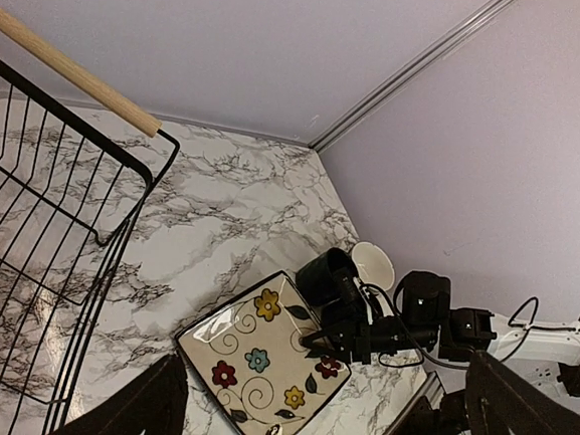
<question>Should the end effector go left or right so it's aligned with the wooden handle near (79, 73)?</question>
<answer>left</answer>
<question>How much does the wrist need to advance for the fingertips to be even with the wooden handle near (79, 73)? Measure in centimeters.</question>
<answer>21.0 centimeters</answer>
